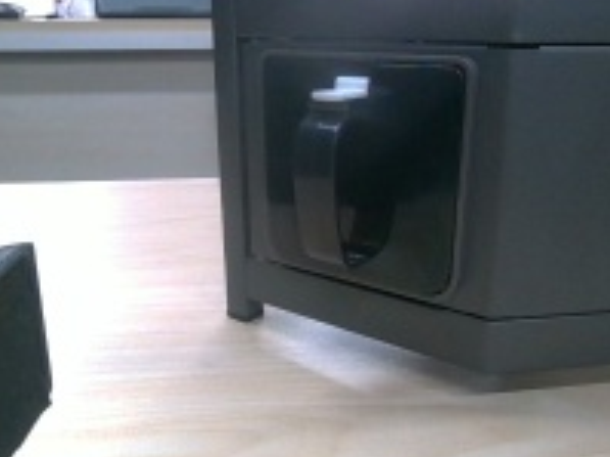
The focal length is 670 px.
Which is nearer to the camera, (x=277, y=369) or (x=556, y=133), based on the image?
(x=556, y=133)

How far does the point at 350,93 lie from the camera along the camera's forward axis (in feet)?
0.713

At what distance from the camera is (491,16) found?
0.645 ft

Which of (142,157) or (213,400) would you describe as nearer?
(213,400)

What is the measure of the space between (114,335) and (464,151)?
16.8 centimetres

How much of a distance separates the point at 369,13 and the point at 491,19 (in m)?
0.042

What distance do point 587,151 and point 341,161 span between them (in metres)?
0.078

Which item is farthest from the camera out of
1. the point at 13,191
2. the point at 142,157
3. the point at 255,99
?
the point at 142,157

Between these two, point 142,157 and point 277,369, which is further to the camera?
point 142,157

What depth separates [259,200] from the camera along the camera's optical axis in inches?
10.49

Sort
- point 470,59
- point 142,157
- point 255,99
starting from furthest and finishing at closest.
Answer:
point 142,157
point 255,99
point 470,59

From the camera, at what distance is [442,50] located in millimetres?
207

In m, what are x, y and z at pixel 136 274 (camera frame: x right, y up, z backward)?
(-0.090, -0.024, -0.354)

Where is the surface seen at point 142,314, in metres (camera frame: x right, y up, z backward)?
(-0.075, -0.040, -0.307)

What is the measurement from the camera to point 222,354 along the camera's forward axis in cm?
27.3

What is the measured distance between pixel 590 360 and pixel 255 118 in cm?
14.9

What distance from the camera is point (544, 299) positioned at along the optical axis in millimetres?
225

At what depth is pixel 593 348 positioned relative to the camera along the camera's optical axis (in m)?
0.233

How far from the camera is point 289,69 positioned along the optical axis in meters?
0.240

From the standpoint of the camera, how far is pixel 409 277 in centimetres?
23.6

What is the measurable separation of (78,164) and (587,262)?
1.498m

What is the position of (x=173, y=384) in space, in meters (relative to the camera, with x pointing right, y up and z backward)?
(-0.049, -0.059, -0.250)

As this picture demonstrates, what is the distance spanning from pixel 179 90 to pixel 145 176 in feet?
0.734
